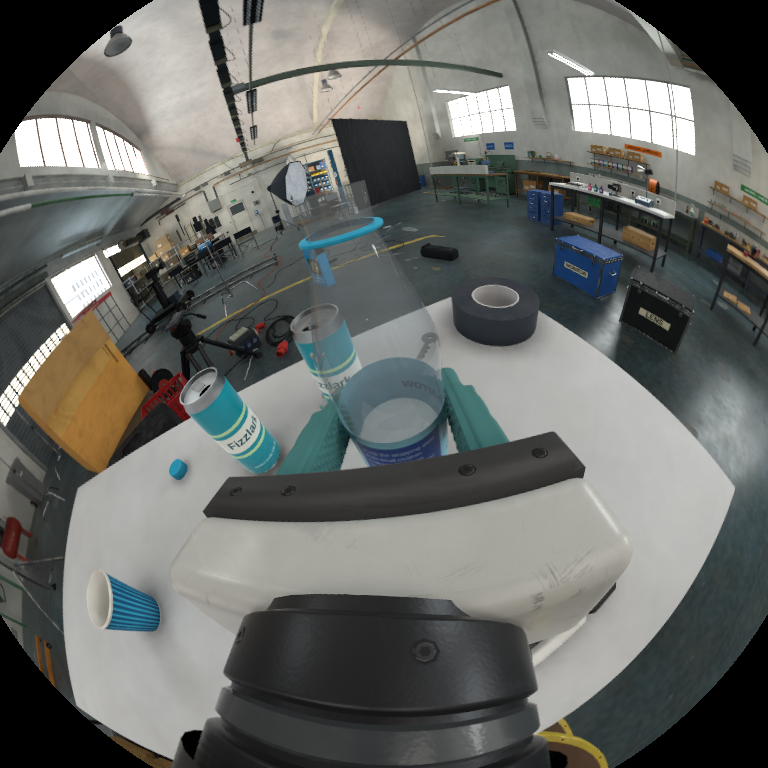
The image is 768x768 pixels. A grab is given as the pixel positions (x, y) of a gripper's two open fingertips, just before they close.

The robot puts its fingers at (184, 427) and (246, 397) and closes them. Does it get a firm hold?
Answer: Yes

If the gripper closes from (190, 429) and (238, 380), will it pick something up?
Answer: Yes

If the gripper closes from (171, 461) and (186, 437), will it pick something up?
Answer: No

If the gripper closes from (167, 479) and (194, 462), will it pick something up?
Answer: Yes

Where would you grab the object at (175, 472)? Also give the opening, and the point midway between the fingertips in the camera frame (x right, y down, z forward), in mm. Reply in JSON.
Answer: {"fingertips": [[172, 483], [188, 458]], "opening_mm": 53, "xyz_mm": [-337, 144, 342]}

